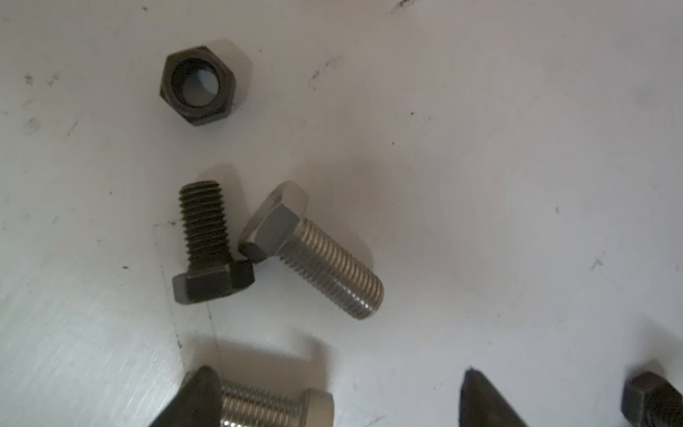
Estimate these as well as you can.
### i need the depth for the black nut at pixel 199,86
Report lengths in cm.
12.4 cm

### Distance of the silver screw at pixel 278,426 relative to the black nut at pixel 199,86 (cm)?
10.6 cm

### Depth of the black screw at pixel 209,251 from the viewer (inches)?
4.6 in

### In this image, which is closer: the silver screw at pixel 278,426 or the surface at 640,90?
The silver screw at pixel 278,426

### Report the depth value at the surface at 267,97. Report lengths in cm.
13.1 cm

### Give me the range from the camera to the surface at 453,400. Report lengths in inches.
6.0 in

